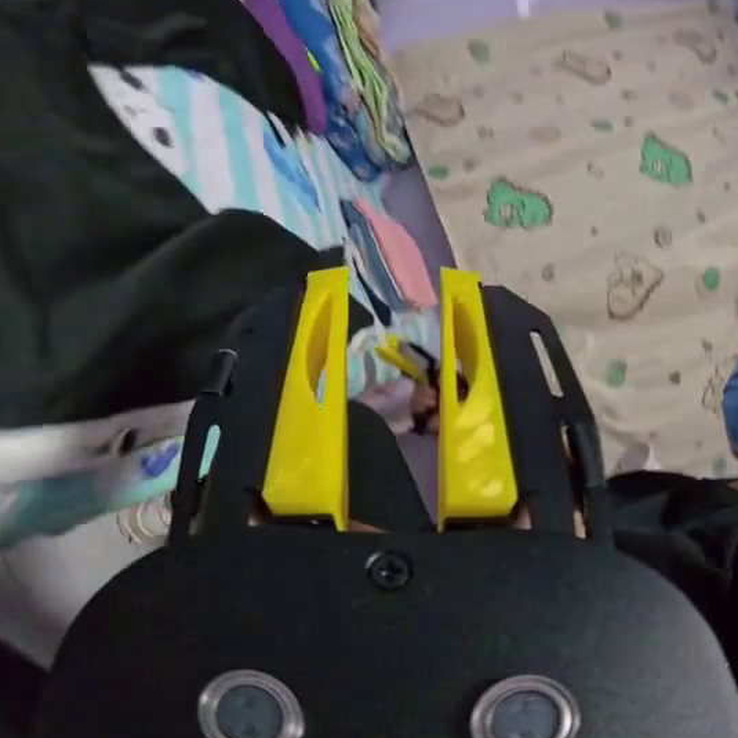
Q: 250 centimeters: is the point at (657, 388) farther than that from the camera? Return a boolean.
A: false
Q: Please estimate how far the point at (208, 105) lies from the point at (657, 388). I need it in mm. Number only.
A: 1886
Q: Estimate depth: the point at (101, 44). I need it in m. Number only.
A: 0.247
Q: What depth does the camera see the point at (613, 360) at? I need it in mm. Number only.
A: 1497
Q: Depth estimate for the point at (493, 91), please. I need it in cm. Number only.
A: 143.6
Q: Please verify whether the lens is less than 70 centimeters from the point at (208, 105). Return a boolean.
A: true
